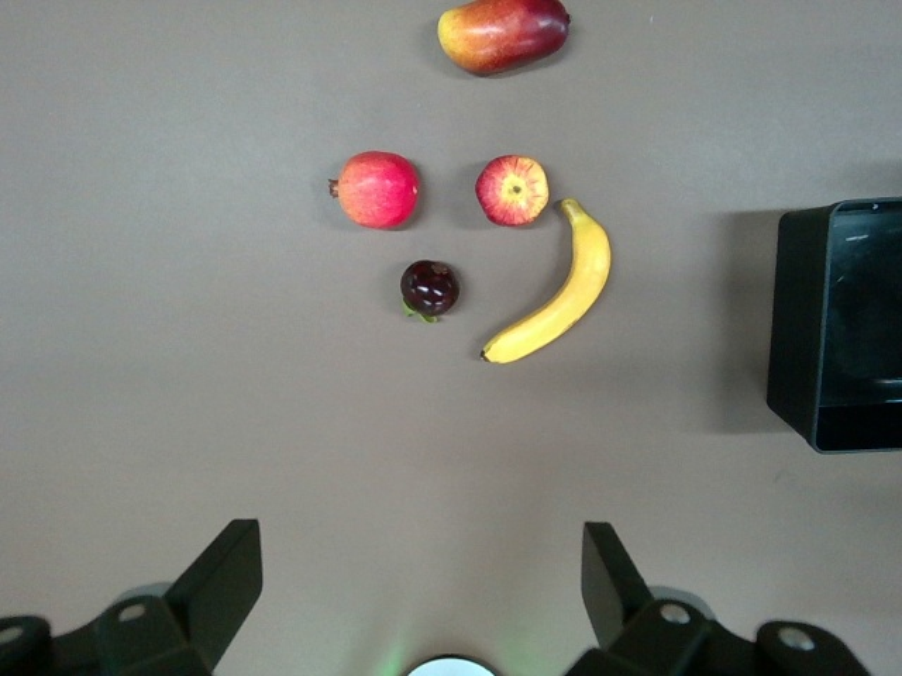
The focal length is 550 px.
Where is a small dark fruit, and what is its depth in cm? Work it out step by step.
Pixel: (430, 289)
Opposite edges: (429, 261), (429, 321)
Size in pixels = 321 - 261 = 60 px
True size: about 6.2 cm
Depth = focal length * true size / size in pixels = 550 * 6.2 / 60 = 56.8 cm
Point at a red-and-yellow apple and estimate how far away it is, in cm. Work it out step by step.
Pixel: (512, 183)
Opposite edges: (477, 199), (547, 182)
Size in pixels = sqrt((547 - 477)^2 + (199 - 182)^2) = 72 px
True size: about 6.8 cm
Depth = focal length * true size / size in pixels = 550 * 6.8 / 72 = 51.9 cm
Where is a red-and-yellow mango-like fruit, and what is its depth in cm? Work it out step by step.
Pixel: (489, 35)
Opposite edges: (439, 37), (565, 37)
Size in pixels = 565 - 439 = 126 px
True size: about 11.9 cm
Depth = focal length * true size / size in pixels = 550 * 11.9 / 126 = 51.9 cm
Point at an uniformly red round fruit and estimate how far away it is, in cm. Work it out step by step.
Pixel: (377, 183)
Opposite edges: (349, 159), (408, 217)
Size in pixels = sqrt((408 - 349)^2 + (217 - 159)^2) = 83 px
True size: about 7.8 cm
Depth = focal length * true size / size in pixels = 550 * 7.8 / 83 = 51.7 cm
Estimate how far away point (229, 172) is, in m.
0.58
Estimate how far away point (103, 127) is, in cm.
57.6
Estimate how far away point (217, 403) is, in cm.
64.4
